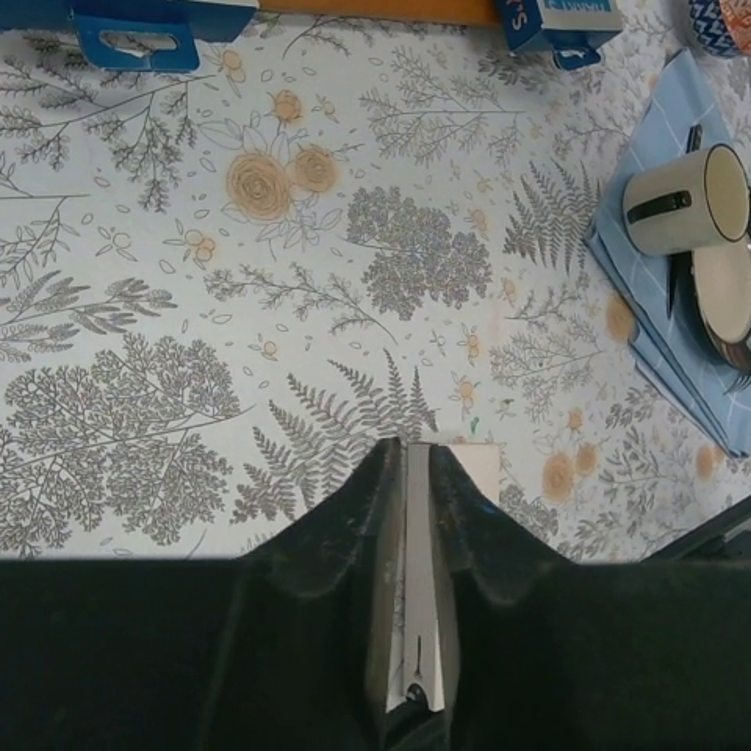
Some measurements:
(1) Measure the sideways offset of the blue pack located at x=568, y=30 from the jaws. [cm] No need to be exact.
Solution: Looks like 11 cm right.
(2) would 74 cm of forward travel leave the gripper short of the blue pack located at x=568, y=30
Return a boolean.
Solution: false
